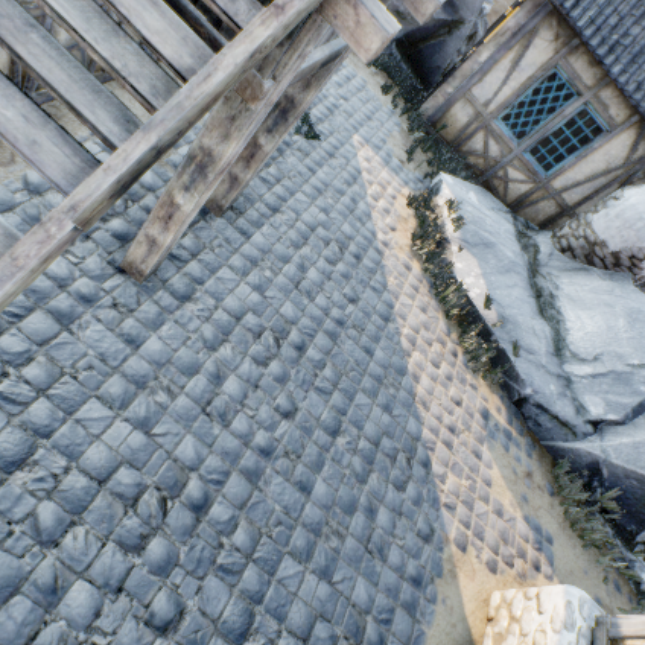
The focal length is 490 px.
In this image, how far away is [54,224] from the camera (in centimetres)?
186

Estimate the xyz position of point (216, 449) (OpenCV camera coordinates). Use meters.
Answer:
(-0.89, 1.07, 4.03)

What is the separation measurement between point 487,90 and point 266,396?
7.94 m

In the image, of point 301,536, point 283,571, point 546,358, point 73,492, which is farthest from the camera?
point 546,358

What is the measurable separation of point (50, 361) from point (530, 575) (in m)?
5.69

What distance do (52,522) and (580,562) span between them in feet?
21.5

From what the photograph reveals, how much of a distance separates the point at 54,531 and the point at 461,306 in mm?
6259

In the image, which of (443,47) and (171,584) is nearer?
(171,584)

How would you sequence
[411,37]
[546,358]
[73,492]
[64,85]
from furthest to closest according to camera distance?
[411,37] → [546,358] → [73,492] → [64,85]

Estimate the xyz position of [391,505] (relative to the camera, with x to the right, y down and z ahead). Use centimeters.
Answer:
(70, 188, 495)

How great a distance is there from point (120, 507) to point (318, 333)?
278cm

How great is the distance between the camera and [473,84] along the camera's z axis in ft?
31.1

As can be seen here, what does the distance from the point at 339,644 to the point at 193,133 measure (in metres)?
5.45

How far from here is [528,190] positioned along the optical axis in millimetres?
10259

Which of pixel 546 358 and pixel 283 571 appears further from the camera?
pixel 546 358

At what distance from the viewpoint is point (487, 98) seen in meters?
9.54

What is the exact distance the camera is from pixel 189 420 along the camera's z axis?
13.1 feet

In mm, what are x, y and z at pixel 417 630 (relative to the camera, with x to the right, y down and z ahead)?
(864, 2834, 4435)

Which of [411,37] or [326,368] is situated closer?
[326,368]

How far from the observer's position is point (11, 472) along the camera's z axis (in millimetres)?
3063

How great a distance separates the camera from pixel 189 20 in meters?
2.71

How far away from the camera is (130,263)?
422 cm

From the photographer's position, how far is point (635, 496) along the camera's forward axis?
716cm
